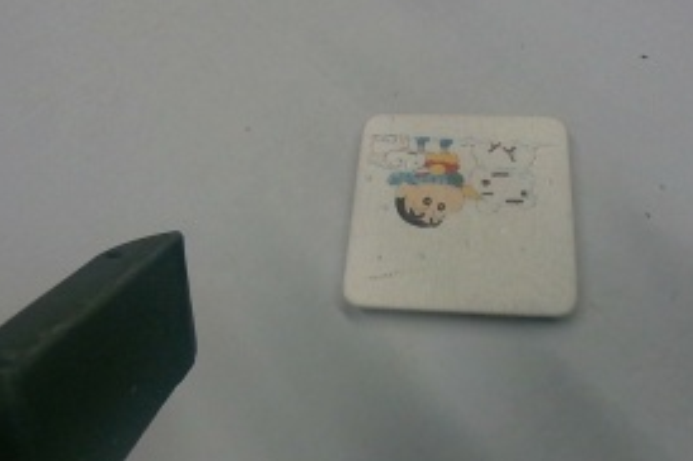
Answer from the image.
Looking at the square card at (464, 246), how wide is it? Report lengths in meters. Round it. 0.06
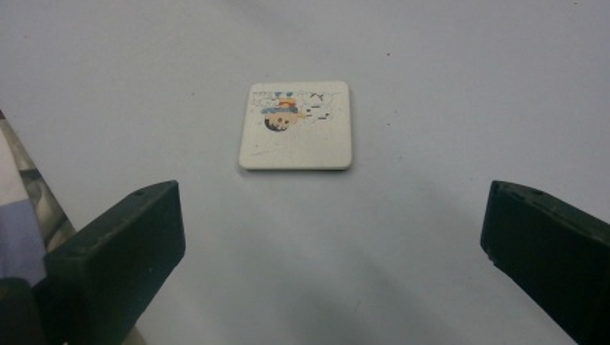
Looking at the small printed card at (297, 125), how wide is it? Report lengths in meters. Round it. 0.06
